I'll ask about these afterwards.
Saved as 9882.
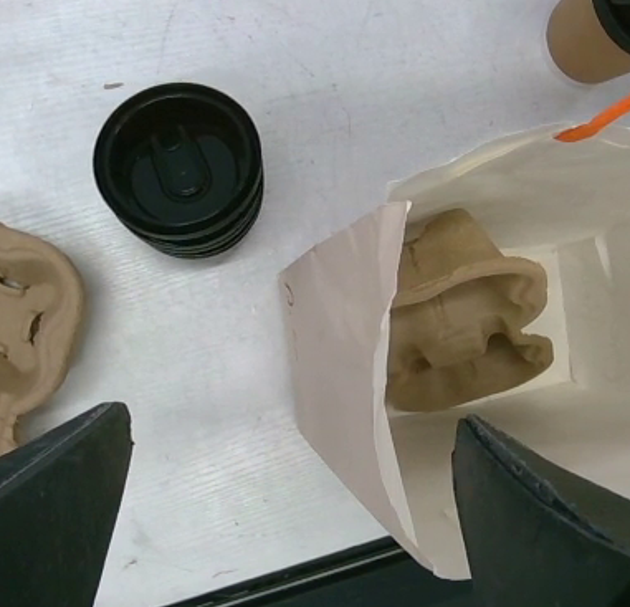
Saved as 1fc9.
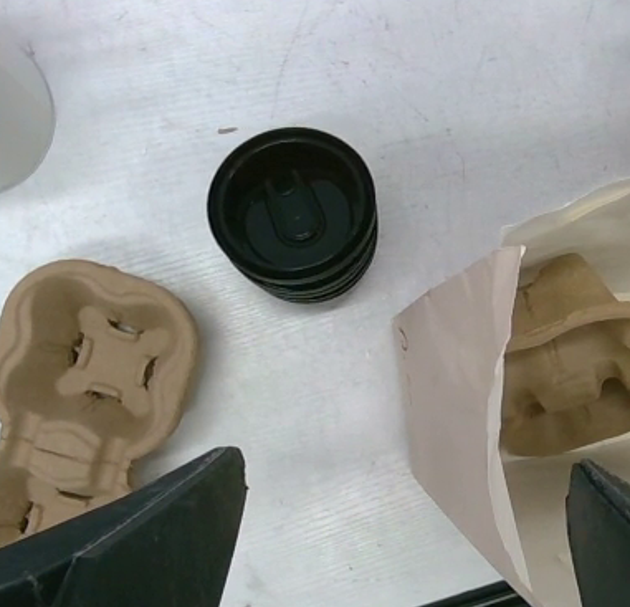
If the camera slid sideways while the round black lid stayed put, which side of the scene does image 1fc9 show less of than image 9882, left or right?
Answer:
right
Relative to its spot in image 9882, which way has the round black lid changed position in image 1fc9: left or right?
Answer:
right
